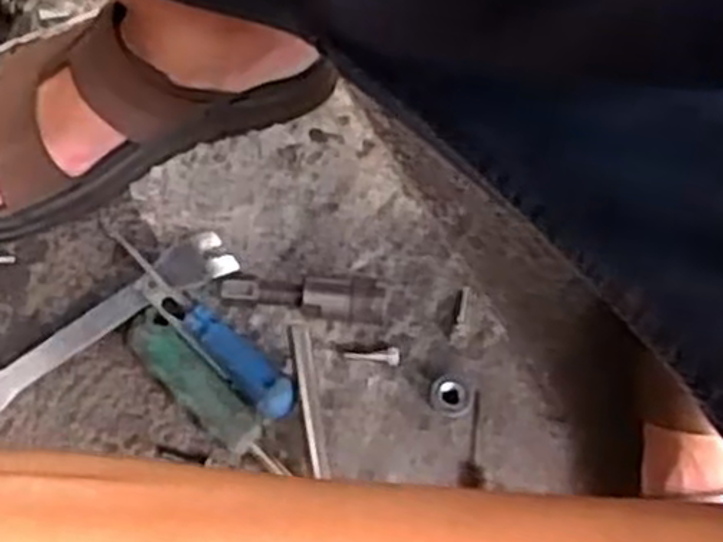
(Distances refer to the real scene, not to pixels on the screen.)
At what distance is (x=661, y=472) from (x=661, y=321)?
0.25m

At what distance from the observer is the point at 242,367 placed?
0.57m

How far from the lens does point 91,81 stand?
57.5 cm

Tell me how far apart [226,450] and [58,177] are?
0.18m

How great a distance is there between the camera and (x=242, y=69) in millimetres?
586

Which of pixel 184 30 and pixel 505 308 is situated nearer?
pixel 184 30

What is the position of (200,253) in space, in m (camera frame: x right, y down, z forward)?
(-0.095, -0.010, 0.620)

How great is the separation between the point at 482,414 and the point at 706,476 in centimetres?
12.1

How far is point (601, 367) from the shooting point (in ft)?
2.01

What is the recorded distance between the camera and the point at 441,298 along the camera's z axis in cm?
62.0

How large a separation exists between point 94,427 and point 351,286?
163 mm

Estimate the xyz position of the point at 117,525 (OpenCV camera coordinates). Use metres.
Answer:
(-0.037, 0.039, 0.158)

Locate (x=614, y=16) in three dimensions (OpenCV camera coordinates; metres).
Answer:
(0.046, -0.046, 0.197)

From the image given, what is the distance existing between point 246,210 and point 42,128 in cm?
12.8

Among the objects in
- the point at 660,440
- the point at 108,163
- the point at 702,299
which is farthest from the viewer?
the point at 108,163

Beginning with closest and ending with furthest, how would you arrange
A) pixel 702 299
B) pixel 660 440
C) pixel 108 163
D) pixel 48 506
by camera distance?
pixel 48 506
pixel 702 299
pixel 660 440
pixel 108 163

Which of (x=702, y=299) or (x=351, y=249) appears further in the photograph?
(x=351, y=249)

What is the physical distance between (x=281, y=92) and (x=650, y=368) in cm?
26.8

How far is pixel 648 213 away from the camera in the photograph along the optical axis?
1.060 ft

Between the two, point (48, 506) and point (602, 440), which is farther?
point (602, 440)

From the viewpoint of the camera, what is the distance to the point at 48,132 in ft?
1.92

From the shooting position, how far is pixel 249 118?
2.125 feet

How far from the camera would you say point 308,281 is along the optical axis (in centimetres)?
59.4
